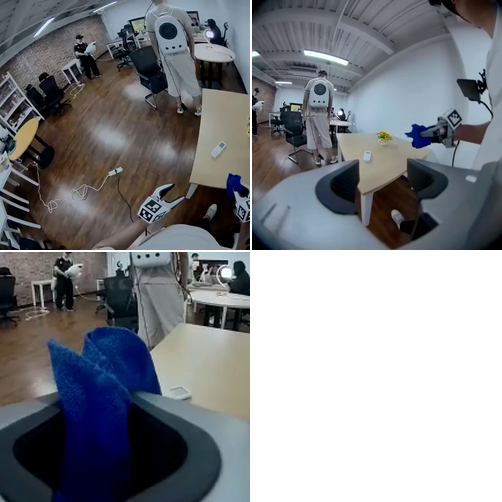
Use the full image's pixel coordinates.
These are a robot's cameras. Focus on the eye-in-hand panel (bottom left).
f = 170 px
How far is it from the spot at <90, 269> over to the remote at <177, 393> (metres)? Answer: 6.25
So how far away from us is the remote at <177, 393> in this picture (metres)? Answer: 0.53
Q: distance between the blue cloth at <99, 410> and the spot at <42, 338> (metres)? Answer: 2.81
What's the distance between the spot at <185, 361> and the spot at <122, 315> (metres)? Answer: 1.43
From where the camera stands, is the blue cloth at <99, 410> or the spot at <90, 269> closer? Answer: blue cloth at <99, 410>
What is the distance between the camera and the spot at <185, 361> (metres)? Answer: 0.69
